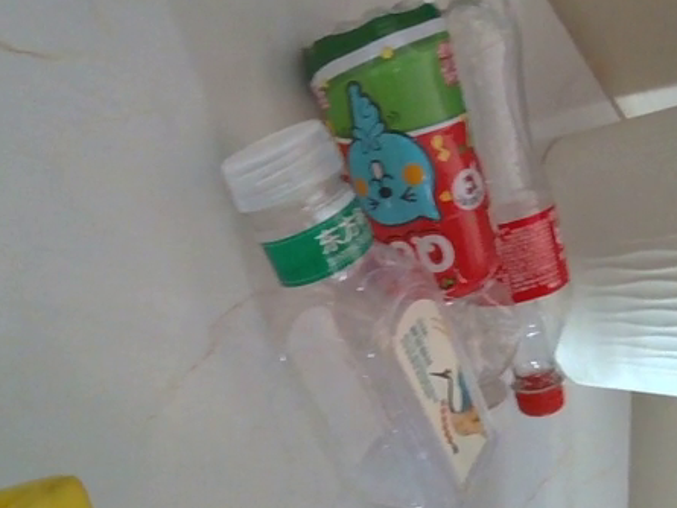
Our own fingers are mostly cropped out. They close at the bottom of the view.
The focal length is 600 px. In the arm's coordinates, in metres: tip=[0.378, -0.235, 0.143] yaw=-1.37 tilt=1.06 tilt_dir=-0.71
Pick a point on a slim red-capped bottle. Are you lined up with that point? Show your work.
Slim red-capped bottle: pixel (519, 224)
Where the gripper would land if lowered vertically: (23, 443)
Error right in the image ≈ 0.218 m
Error up in the image ≈ 0.091 m
Image right, in the arm's axes = (cos(yaw), sin(yaw)) = (cos(-1.37), sin(-1.37)) = (0.199, -0.980)
Image up, in the arm's axes = (-sin(yaw), cos(yaw)) = (0.980, 0.199)
Move = error right × image right + error up × image up = 0.218 × (0.199, -0.980) + 0.091 × (0.980, 0.199) = (0.133, -0.196) m
Goal = tip + move = (0.378, -0.235) + (0.133, -0.196) = (0.511, -0.431) m
Distance to move = √(0.133² + (-0.196)²) = 0.237 m
Lined up (within 0.02 m)? 0.237 ≥ 0.02, so no
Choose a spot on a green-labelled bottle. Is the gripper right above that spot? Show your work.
Green-labelled bottle: pixel (344, 361)
Where the gripper would land if lowered vertically: (23, 443)
Error right in the image ≈ 0.089 m
Error up in the image ≈ 0.022 m
Image right, in the arm's axes = (cos(yaw), sin(yaw)) = (cos(-1.37), sin(-1.37)) = (0.199, -0.980)
Image up, in the arm's axes = (-sin(yaw), cos(yaw)) = (0.980, 0.199)
Move = error right × image right + error up × image up = 0.089 × (0.199, -0.980) + 0.022 × (0.980, 0.199) = (0.039, -0.083) m
Goal = tip + move = (0.378, -0.235) + (0.039, -0.083) = (0.417, -0.318) m
Distance to move = √(0.039² + (-0.083)²) = 0.092 m
Lined up (within 0.02 m)? 0.092 ≥ 0.02, so no
